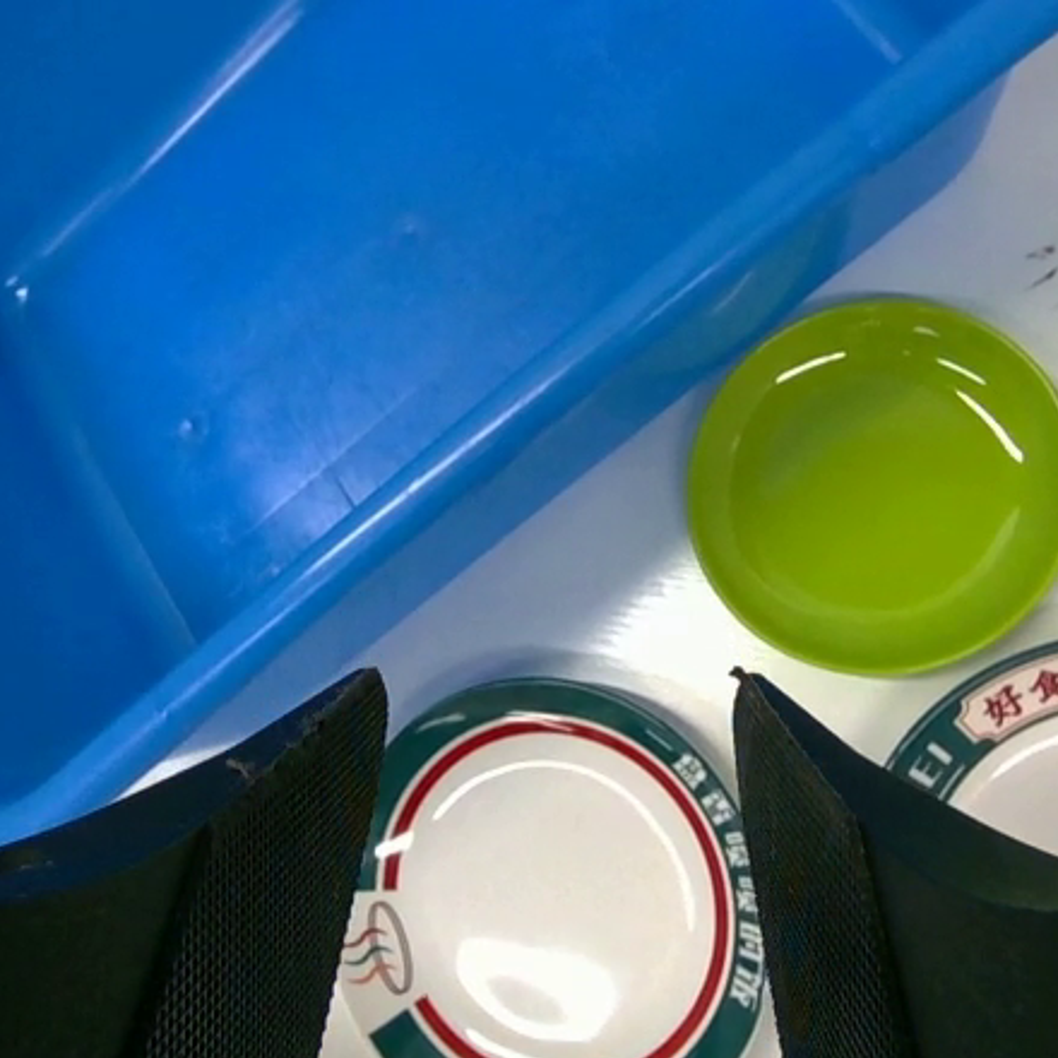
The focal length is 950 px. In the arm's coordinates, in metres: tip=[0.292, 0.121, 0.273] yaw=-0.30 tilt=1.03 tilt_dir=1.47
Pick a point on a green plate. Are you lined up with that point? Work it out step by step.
Green plate: pixel (886, 467)
Where the gripper would land, going straight down: (780, 689)
Error right in the image ≈ 0.045 m
Error up in the image ≈ 0.090 m
Image right, in the arm's axes = (cos(yaw), sin(yaw)) = (cos(-0.30), sin(-0.30)) = (0.955, -0.296)
Image up, in the arm's axes = (-sin(yaw), cos(yaw)) = (0.296, 0.955)
Move = error right × image right + error up × image up = 0.045 × (0.955, -0.296) + 0.090 × (0.296, 0.955) = (0.070, 0.073) m
New position = tip + move = (0.292, 0.121) + (0.070, 0.073) = (0.362, 0.194) m
Distance to move = √(0.070² + 0.073²) = 0.101 m
Lined up (within 0.02 m)? 0.101 ≥ 0.02, so no
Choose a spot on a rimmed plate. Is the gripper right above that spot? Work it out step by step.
Rimmed plate: pixel (554, 963)
Where the gripper would land, going straight down: (780, 689)
Error right in the image ≈ -0.099 m
Error up in the image ≈ -0.117 m
Image right, in the arm's axes = (cos(yaw), sin(yaw)) = (cos(-0.30), sin(-0.30)) = (0.955, -0.296)
Image up, in the arm's axes = (-sin(yaw), cos(yaw)) = (0.296, 0.955)
Move = error right × image right + error up × image up = -0.099 × (0.955, -0.296) + (-0.117) × (0.296, 0.955) = (-0.129, -0.082) m
New position = tip + move = (0.292, 0.121) + (-0.129, -0.082) = (0.163, 0.039) m
Distance to move = √((-0.129)² + (-0.082)²) = 0.153 m
Lined up (within 0.02 m)? 0.153 ≥ 0.02, so no
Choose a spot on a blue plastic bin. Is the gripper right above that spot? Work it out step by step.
Blue plastic bin: pixel (217, 311)
Where the gripper would land, going straight down: (780, 689)
Error right in the image ≈ -0.287 m
Error up in the image ≈ 0.196 m
Image right, in the arm's axes = (cos(yaw), sin(yaw)) = (cos(-0.30), sin(-0.30)) = (0.955, -0.296)
Image up, in the arm's axes = (-sin(yaw), cos(yaw)) = (0.296, 0.955)
Move = error right × image right + error up × image up = -0.287 × (0.955, -0.296) + 0.196 × (0.296, 0.955) = (-0.216, 0.272) m
New position = tip + move = (0.292, 0.121) + (-0.216, 0.272) = (0.076, 0.393) m
Distance to move = √((-0.216)² + 0.272²) = 0.347 m
Lined up (within 0.02 m)? 0.347 ≥ 0.02, so no
